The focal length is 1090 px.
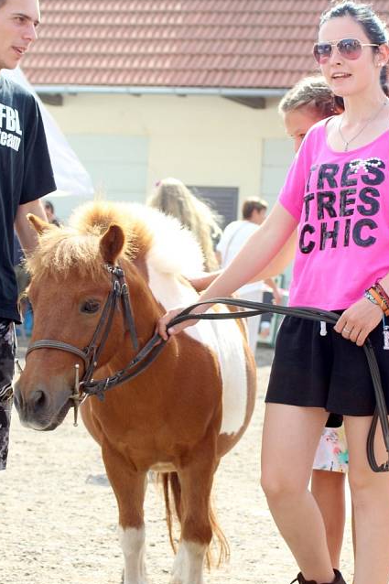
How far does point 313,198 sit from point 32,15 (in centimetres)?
131

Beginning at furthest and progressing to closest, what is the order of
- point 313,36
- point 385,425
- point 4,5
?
point 313,36 > point 4,5 > point 385,425

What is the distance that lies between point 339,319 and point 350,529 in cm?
282

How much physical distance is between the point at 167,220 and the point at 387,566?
169 cm

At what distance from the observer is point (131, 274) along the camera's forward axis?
12.9ft

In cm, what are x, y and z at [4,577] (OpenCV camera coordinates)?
(-84, 126, 483)

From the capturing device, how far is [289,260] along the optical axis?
4.34 m

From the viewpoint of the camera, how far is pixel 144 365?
3950 mm

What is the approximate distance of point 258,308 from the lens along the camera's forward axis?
375 cm

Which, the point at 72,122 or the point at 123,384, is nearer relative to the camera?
the point at 123,384

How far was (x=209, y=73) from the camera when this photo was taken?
16.3 m

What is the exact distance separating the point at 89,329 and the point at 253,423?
6.19 metres

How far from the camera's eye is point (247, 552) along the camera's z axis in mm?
5396

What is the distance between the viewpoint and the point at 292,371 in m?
3.47

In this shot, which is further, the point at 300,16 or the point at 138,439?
the point at 300,16

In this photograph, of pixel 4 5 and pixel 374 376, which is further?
pixel 4 5

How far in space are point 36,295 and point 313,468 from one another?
130 cm

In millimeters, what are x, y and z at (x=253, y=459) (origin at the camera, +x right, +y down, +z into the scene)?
(431, 1217, 7934)

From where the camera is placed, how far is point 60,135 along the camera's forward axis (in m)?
8.68

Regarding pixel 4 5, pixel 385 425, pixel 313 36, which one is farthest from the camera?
pixel 313 36

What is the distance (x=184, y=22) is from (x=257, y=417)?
352 inches

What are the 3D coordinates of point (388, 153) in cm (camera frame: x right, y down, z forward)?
(59, -42, 334)

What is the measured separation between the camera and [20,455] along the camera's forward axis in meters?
7.96
